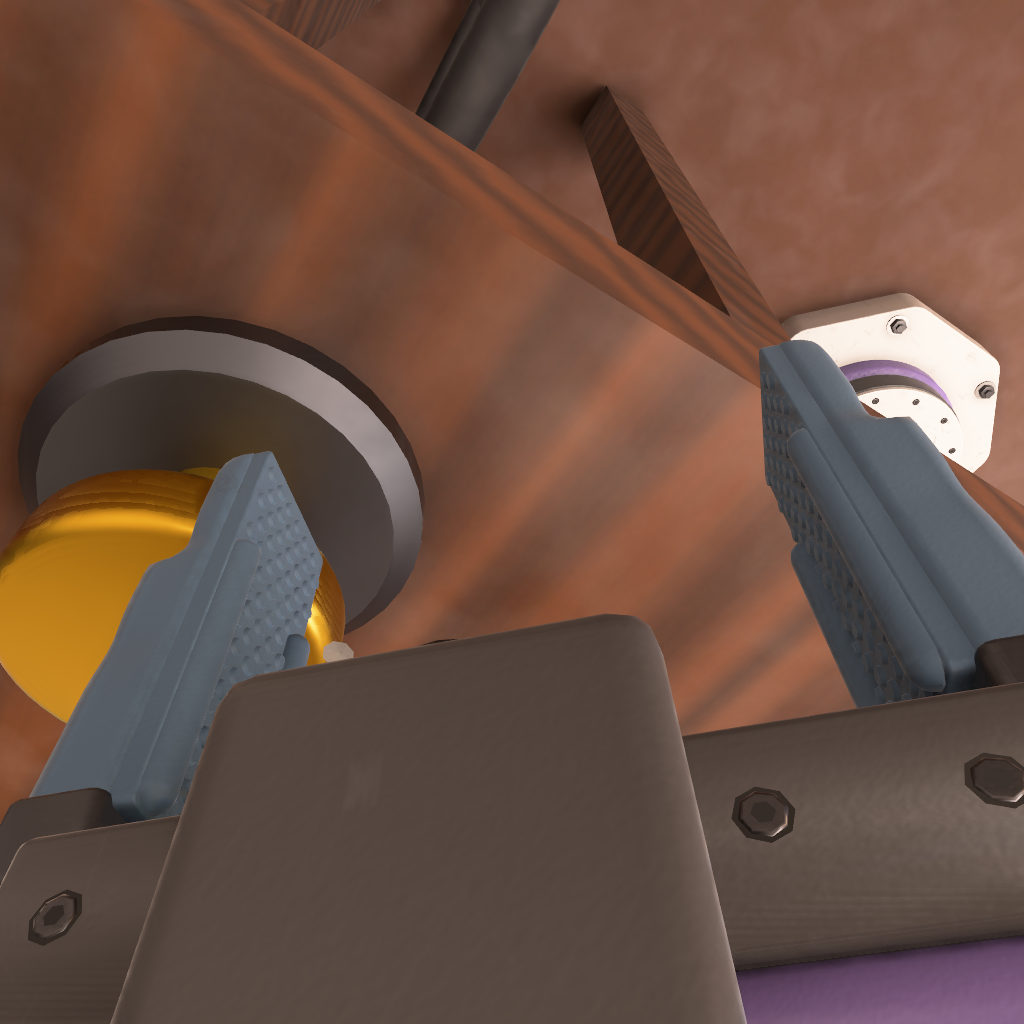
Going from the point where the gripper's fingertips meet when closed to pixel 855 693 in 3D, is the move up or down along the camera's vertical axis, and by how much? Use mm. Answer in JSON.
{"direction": "down", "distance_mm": 34}

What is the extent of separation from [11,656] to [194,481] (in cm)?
5.7

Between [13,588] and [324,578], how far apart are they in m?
0.06

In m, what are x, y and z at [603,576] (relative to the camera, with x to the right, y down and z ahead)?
(0.027, 0.019, 0.244)

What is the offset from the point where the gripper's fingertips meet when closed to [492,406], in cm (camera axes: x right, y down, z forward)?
(-0.7, -1.7, 5.3)

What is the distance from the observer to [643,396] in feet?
0.69

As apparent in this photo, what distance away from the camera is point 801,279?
3.399 ft

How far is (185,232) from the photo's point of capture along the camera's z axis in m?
0.18

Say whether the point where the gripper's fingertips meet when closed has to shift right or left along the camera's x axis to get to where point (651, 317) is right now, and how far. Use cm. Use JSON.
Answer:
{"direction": "right", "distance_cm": 3.1}

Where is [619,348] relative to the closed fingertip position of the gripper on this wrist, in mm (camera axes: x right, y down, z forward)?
(24, -30, 43)

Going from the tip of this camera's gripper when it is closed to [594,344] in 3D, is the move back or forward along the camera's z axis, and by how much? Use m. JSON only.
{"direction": "forward", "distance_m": 0.043}

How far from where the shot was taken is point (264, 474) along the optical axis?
0.490ft

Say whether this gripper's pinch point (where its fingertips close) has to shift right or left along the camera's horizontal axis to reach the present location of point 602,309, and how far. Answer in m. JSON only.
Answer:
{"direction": "right", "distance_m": 0.019}

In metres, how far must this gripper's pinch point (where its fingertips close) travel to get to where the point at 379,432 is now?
0.06

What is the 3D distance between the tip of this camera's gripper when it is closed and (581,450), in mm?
63

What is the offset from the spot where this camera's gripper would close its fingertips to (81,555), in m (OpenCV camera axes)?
(-0.086, 0.018, 0.004)

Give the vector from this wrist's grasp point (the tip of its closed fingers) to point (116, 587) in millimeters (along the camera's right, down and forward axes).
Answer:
(-81, 25, 9)

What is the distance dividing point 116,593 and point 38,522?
0.02m

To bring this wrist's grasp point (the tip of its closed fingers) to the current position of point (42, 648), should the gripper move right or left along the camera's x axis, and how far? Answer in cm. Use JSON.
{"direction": "left", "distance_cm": 10.2}

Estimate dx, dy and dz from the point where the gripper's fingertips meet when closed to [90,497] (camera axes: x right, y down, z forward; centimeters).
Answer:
(-8.5, 0.7, 0.5)
